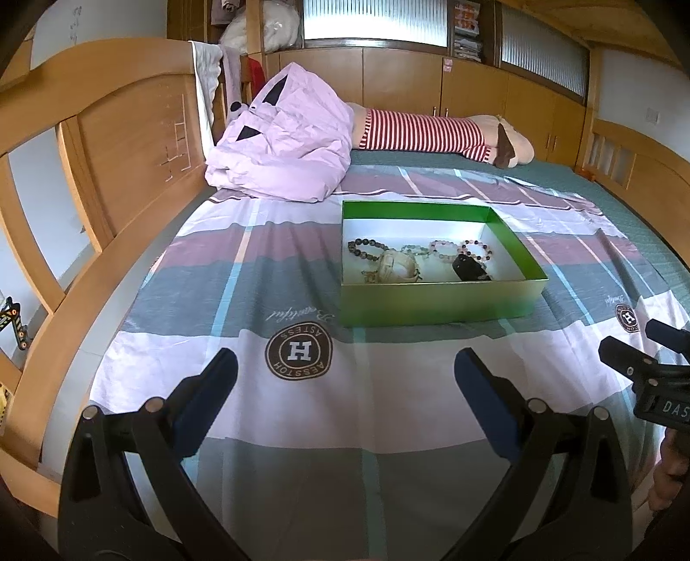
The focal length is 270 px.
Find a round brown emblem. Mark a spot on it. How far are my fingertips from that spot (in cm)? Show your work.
Where the fingertips would meet: pixel (344, 344), depth ≈ 13.1 cm
Round brown emblem: pixel (300, 351), depth ≈ 29.3 cm
Forward = object depth - fingertip depth = 29.3 - 13.1 = 16.2 cm
Right of the fingertips ≈ -5.0 cm
Down from the fingertips ≈ 5.2 cm
Distance = √(forward² + right² + down²) = √(16.2² + (-5.0)² + 5.2²) = 17.7 cm
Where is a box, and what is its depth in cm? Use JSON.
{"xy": [437, 298], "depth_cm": 28.7}
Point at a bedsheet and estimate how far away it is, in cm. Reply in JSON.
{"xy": [372, 458], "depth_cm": 19.8}
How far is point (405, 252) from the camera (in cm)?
43.2
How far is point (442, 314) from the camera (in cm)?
30.7
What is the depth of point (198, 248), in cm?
45.7
